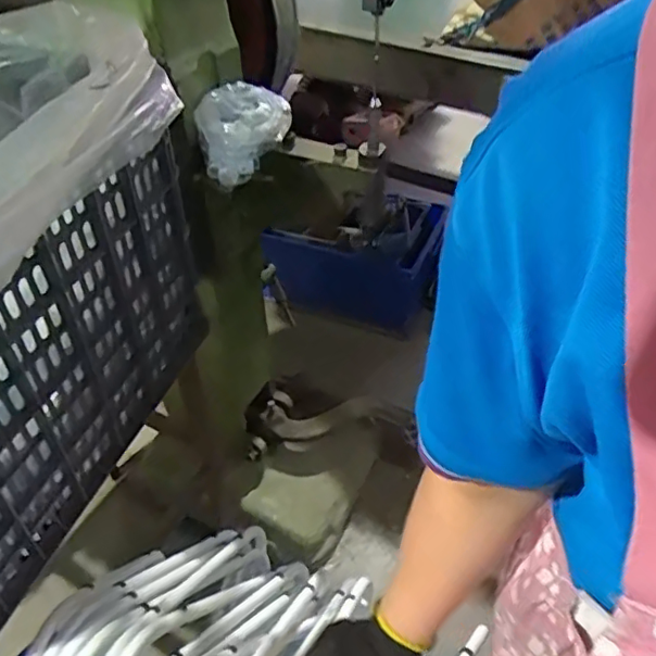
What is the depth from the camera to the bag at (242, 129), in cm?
91.5
